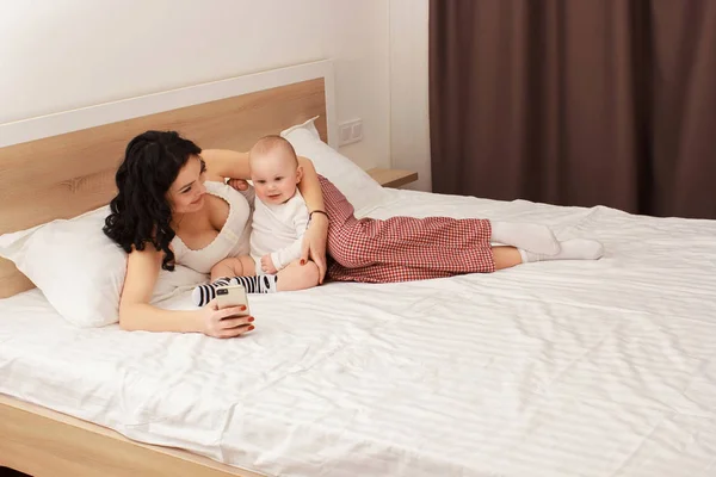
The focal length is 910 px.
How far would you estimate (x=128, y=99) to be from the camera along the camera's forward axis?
107 inches

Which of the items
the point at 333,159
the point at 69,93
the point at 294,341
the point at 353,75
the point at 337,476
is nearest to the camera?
the point at 337,476

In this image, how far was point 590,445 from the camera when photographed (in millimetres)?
1541

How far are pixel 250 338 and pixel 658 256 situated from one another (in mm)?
1135

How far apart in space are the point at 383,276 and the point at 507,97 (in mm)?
1483

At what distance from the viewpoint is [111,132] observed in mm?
2650

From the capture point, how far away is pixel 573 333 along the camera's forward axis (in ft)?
6.57

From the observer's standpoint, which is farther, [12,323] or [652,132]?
[652,132]

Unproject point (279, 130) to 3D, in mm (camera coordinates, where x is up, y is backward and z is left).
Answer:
(391, -3301, 283)

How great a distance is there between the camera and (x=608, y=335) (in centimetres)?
198

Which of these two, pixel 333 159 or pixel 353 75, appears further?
pixel 353 75

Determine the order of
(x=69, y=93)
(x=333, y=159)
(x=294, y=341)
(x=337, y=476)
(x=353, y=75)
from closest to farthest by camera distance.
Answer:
(x=337, y=476) < (x=294, y=341) < (x=69, y=93) < (x=333, y=159) < (x=353, y=75)

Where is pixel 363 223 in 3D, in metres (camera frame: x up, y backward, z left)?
(0.04, -2.51, -0.01)

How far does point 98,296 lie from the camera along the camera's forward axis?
224cm

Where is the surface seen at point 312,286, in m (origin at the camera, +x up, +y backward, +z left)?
(-0.13, -2.45, 0.12)

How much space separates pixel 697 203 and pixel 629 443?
80.1 inches

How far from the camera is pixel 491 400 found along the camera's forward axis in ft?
5.64

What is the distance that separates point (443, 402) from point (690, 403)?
450mm

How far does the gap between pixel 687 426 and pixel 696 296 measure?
0.67m

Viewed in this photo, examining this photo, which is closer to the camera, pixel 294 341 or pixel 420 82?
pixel 294 341

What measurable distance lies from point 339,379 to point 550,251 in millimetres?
875

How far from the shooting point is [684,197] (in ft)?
11.0

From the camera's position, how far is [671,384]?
1745 millimetres
